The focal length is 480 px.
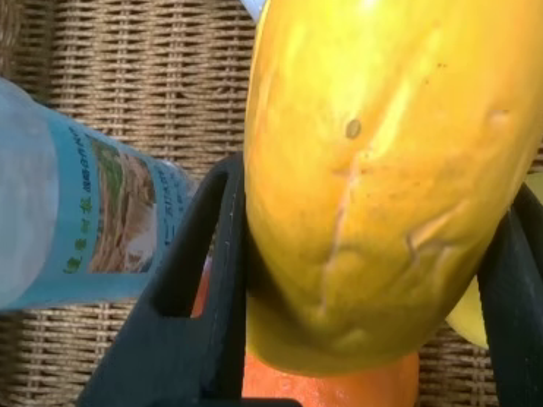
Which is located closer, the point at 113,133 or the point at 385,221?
the point at 385,221

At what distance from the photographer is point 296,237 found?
0.096m

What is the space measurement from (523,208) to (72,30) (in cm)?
24.0

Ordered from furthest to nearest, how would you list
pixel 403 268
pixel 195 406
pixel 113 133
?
pixel 113 133 → pixel 403 268 → pixel 195 406

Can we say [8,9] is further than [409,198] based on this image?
Yes

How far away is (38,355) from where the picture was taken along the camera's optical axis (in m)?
0.243

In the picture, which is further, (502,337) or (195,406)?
(502,337)

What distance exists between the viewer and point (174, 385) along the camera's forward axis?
78 millimetres

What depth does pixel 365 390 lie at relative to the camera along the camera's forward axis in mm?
141

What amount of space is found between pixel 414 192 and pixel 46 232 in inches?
3.45

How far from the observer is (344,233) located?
0.090 metres

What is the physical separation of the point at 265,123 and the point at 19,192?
0.198 feet

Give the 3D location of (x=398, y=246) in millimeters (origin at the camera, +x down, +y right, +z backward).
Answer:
(8, 25, -90)

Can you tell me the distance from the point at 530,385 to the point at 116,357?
0.075m

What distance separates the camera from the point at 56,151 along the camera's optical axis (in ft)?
0.420

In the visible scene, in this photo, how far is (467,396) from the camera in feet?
0.634

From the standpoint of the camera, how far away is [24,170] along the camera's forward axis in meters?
0.115

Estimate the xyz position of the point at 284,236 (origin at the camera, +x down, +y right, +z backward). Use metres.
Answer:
(0.007, 0.003, -0.098)

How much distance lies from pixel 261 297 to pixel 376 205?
43 mm

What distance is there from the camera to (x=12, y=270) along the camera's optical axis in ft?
0.370

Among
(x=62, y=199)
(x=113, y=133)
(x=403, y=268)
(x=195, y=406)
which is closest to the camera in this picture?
(x=195, y=406)

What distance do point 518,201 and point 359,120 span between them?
5.6 centimetres

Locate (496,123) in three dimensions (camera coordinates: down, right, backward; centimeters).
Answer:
(-1.4, 3.9, -7.8)
